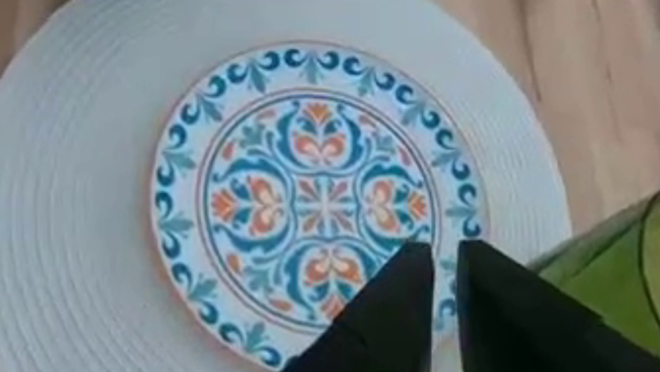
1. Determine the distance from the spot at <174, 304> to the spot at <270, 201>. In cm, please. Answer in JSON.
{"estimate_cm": 7.7}
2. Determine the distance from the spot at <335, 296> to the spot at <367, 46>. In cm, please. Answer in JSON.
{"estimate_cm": 17.6}
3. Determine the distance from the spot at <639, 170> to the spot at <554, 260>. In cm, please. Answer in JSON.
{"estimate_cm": 21.9}
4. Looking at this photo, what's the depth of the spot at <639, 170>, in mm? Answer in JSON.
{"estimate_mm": 493}
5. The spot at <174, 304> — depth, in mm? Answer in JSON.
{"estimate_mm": 340}
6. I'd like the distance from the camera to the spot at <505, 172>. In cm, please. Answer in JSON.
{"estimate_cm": 44.3}
